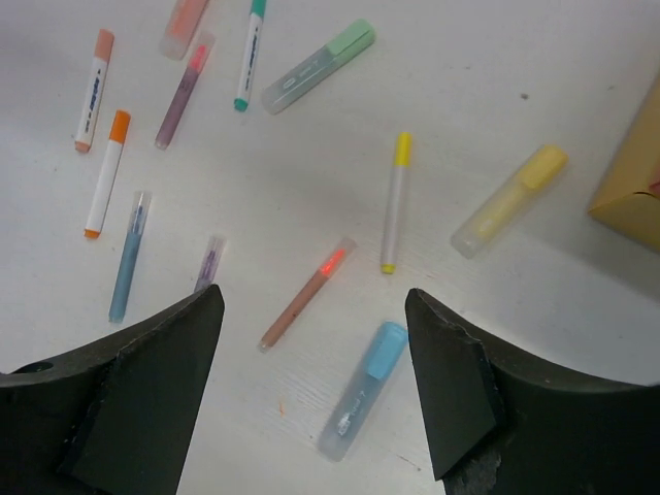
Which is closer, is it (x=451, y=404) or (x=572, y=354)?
(x=451, y=404)

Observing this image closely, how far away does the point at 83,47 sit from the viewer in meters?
0.400

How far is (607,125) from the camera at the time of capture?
345mm

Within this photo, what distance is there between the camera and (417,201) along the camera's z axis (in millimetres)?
351

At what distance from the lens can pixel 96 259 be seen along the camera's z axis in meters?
0.370

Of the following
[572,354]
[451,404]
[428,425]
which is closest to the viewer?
[451,404]

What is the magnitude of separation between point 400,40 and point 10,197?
0.401m

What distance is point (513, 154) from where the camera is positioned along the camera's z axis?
1.145 feet

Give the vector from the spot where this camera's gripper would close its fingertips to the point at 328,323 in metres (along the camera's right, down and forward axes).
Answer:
(0.005, 0.043, 0.195)

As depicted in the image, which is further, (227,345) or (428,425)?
(227,345)

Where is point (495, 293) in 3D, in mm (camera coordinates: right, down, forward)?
(138, 33, 336)

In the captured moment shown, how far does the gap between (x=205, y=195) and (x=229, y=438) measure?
21.4 centimetres

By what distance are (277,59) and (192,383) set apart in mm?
342

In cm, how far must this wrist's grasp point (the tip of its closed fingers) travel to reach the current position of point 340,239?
20.6

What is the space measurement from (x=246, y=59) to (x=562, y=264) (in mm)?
333

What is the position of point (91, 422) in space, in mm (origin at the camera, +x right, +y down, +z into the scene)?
(-41, 29, 69)

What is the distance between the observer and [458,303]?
1.108 feet

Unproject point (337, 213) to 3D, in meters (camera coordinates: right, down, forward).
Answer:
(0.006, -0.035, 0.356)

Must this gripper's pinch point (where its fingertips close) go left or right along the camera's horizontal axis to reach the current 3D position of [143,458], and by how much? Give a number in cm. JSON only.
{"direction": "left", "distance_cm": 3.5}

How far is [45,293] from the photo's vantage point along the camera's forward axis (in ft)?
1.216

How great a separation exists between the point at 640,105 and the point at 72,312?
53.6cm

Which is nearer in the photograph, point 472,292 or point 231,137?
point 472,292

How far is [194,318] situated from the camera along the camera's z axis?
120 mm

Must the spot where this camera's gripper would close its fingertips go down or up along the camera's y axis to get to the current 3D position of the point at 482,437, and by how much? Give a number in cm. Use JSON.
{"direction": "down", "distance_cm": 1.9}

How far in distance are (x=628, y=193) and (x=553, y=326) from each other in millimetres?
116

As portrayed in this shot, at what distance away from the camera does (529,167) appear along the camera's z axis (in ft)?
1.107

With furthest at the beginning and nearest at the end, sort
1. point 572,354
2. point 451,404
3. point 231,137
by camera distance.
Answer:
point 231,137 > point 572,354 > point 451,404
